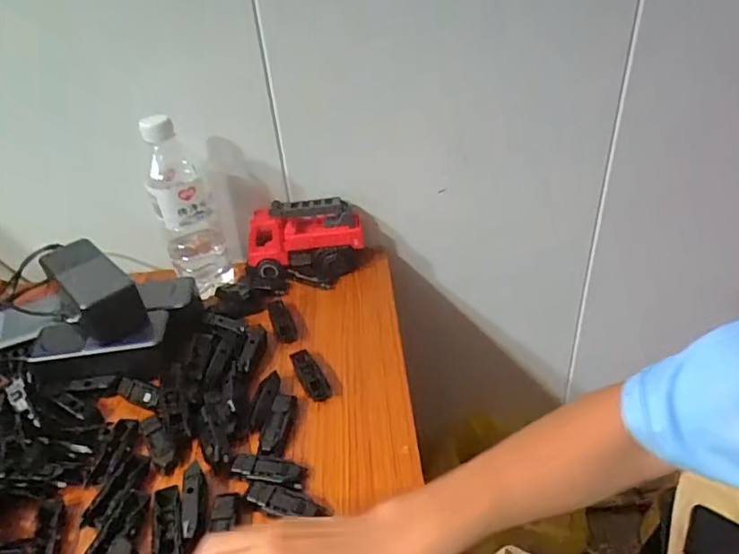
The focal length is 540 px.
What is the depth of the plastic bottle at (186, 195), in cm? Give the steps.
Edges: (153, 114), (213, 293)
Actual size ~ 21.1 cm
Size in pixels = sqrt((213 - 153)**2 + (293 - 114)**2) = 189 px
Depth = focal length * actual size / size in pixels = 540 * 21.1 / 189 = 60.3 cm
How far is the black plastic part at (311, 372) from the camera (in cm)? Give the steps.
Edges: (297, 350), (325, 400)
Actual size ~ 5.6 cm
Size in pixels = sqrt((325 - 297)**2 + (400 - 350)**2) = 57 px
Depth = focal length * actual size / size in pixels = 540 * 5.6 / 57 = 53.1 cm
